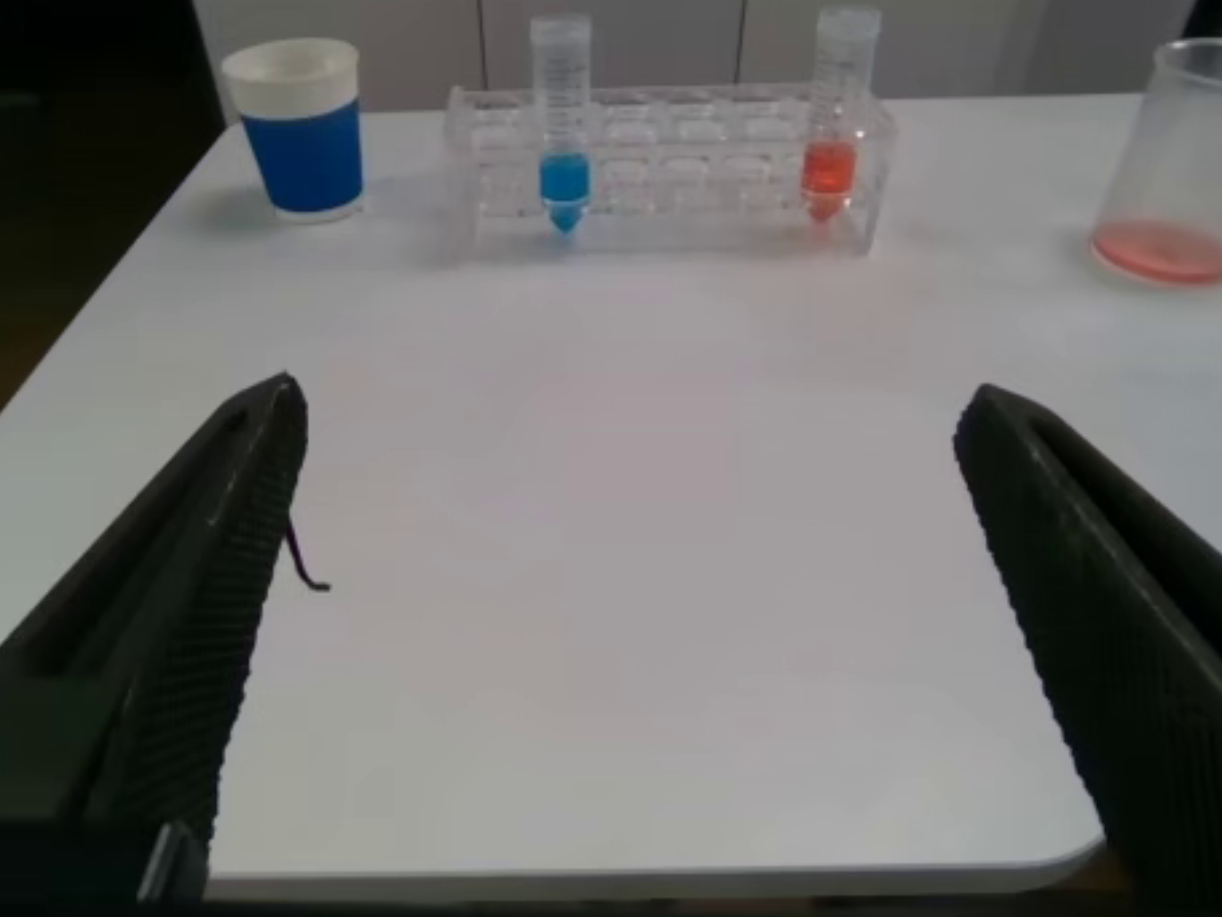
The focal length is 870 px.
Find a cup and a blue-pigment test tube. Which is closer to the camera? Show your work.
Cup: at (288, 76), depth ≈ 52.1 cm
Blue-pigment test tube: at (556, 30), depth ≈ 44.0 cm
Compare the depths: 44.0 < 52.1
Answer: blue-pigment test tube
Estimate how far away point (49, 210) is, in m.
2.29
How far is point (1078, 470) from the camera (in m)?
0.10
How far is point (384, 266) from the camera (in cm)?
49.5
